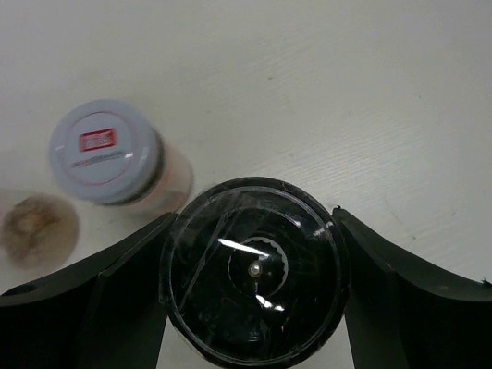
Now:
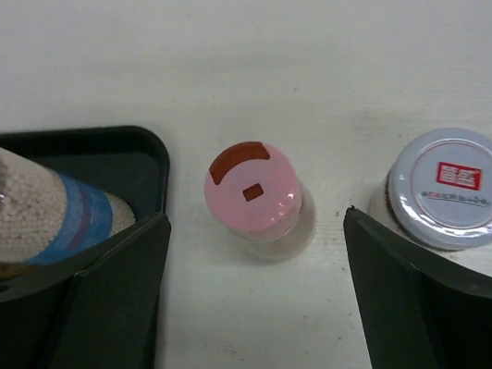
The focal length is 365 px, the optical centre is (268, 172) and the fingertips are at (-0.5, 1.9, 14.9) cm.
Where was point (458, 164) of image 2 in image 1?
[95, 130]
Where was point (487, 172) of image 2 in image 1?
[119, 128]
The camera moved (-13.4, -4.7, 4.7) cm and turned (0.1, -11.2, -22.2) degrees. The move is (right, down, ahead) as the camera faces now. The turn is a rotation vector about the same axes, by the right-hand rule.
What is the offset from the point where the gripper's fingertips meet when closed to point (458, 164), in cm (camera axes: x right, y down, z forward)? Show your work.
Match in image 1: (95, 130)
Lens distortion: small
Corrected for the turn = (95, 130) rotated by (-0.1, 11.2, 22.2) degrees = (200, 88)
Disparity in x = 200 - 458 = -258 px
Pixels from centre = 200 - 268 = -68 px
Depth = (focal length · move right - pixels from centre · move ahead) / disparity = (365 · (-13.4) - (-68) · 4.7) / (-258) = (-4891 - (-319.6)) / (-258) = -4571.4 / (-258) = 17.7 cm
Right of the camera = (x - centre x) · depth / focal length = (458 - 268) · 17.7 / 365 = 9.2 cm
Down from the camera = (y - centre y) · depth / focal length = (164 - 172) · 17.7 / 365 = -0.4 cm
From the fingertips = (right, down, depth) - fingertips = (9.2, -0.4, 17.7) - (-0.5, 1.9, 14.9) = (9.7, -2.3, 2.8) cm
Is that point where the fingertips would close? no
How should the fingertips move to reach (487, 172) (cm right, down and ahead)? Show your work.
Match in image 1: (119, 128)
Lens distortion: small
Corrected for the turn = (119, 128) rotated by (-0.1, 11.2, 22.2) degrees = (221, 94)
Disparity in x = 221 - 487 = -266 px
Pixels from centre = 221 - 268 = -47 px
Depth = (focal length · move right - pixels from centre · move ahead) / disparity = (365 · (-13.4) - (-47) · 4.7) / (-266) = (-4891 - (-220.9)) / (-266) = -4670.1 / (-266) = 17.6 cm
Right of the camera = (x - centre x) · depth / focal length = (487 - 268) · 17.6 / 365 = 10.6 cm
Down from the camera = (y - centre y) · depth / focal length = (172 - 172) · 17.6 / 365 = 0.0 cm
From the fingertips = (right, down, depth) - fingertips = (10.6, 0.0, 17.6) - (-0.5, 1.9, 14.9) = (11.1, -1.9, 2.7) cm
Is that point where the fingertips would close? no
